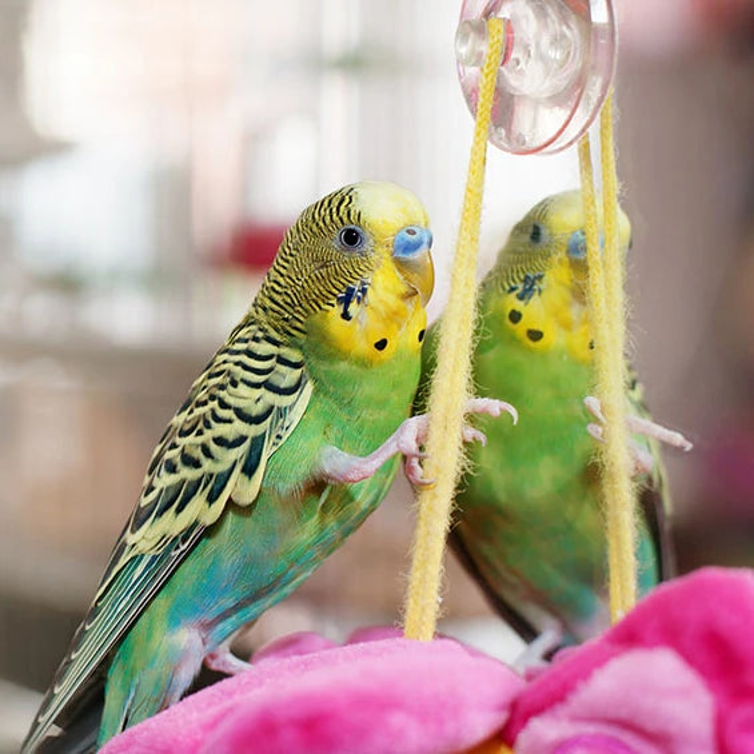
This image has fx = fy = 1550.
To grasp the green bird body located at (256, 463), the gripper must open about 4.3 cm.
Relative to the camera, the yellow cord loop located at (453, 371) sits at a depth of 30.8 cm.
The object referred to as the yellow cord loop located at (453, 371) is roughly 12.4 cm long.
